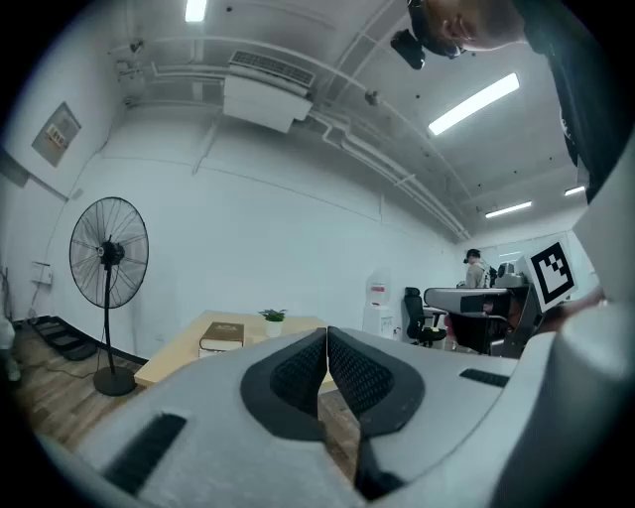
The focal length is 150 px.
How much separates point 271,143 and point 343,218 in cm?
132.1

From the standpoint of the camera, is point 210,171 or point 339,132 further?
point 339,132

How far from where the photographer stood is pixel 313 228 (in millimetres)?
1649

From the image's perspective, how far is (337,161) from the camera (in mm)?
1988

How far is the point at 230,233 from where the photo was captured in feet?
4.101

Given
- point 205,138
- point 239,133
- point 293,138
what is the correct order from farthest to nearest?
1. point 293,138
2. point 239,133
3. point 205,138

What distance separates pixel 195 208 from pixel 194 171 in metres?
0.422

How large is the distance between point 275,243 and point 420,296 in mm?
2457

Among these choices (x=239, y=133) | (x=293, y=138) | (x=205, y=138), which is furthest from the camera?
(x=293, y=138)

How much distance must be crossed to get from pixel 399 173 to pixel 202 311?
285.1cm

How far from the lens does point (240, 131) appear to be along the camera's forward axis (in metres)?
1.389

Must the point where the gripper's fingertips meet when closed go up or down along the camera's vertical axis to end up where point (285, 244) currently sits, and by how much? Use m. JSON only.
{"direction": "up", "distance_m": 0.134}

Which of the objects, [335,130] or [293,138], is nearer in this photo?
[335,130]

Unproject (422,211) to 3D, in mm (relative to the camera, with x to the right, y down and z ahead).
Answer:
(2317, -932, 2980)

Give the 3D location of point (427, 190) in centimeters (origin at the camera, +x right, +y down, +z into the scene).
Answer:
(176.8, -102.5, 207.9)

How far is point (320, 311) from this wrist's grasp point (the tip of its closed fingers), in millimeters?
1553

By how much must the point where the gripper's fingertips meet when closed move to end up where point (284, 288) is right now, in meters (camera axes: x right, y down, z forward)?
(-0.361, 0.294, 1.302)

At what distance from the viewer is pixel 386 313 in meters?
1.645

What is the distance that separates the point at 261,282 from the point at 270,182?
105.6 centimetres

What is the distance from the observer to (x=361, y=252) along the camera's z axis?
1926 millimetres

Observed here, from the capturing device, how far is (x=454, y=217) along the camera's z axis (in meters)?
2.676

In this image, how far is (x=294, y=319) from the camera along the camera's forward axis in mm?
1243

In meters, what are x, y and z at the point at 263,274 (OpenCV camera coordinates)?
(-0.534, 0.204, 1.341)

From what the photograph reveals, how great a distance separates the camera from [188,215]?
1.081m

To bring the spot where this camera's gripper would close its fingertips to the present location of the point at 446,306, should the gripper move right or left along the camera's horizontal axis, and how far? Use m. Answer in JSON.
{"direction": "right", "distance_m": 0.160}

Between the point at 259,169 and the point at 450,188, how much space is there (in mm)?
4205
